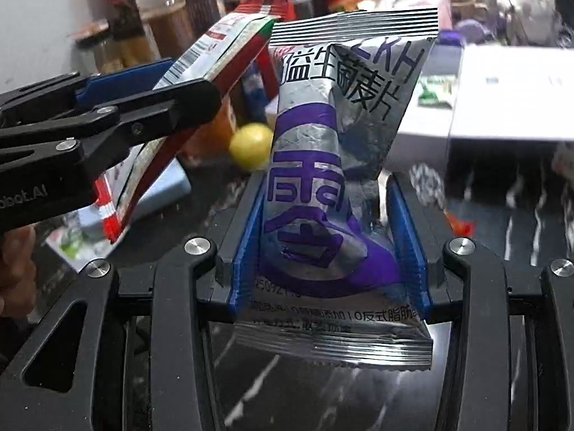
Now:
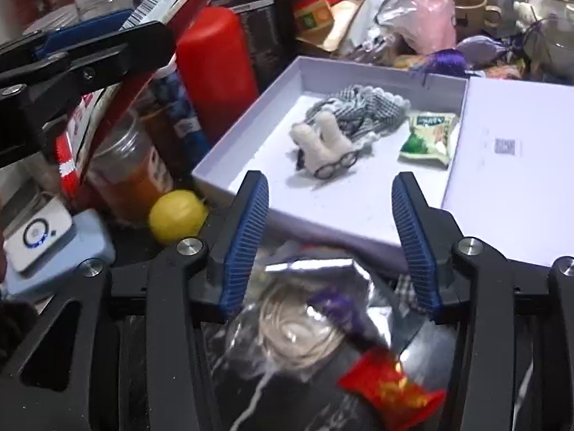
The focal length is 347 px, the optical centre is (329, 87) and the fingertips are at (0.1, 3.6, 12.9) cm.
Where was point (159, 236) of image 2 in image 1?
[240, 158]
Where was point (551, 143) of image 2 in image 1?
[526, 79]
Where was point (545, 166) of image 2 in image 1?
[523, 94]
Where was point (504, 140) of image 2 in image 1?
[491, 78]
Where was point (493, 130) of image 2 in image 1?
[483, 74]
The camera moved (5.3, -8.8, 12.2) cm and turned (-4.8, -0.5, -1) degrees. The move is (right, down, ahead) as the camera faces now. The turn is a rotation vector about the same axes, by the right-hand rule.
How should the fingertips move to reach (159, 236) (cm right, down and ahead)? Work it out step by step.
In image 1: (240, 158)
Lens distortion: too large to triangulate
Depth ≈ 26.6 cm
Right of the camera ≈ -15.4 cm
Down from the camera ≈ 13.5 cm
From the fingertips = (right, down, depth) - fingertips = (-15.4, 13.5, 26.6) - (0.1, 3.6, 12.9) = (-15.5, 9.9, 13.7) cm
Is that point where the fingertips would close? no
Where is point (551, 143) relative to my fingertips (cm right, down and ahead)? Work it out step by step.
In image 1: (526, 79)
Lens distortion: too large to triangulate
Depth ≈ 25.7 cm
Right of the camera ≈ 19.5 cm
Down from the camera ≈ 4.9 cm
From the fingertips = (right, down, depth) - fingertips = (19.5, 4.9, 25.7) - (0.1, 3.6, 12.9) = (19.4, 1.3, 12.8) cm
Is that point where the fingertips would close? no
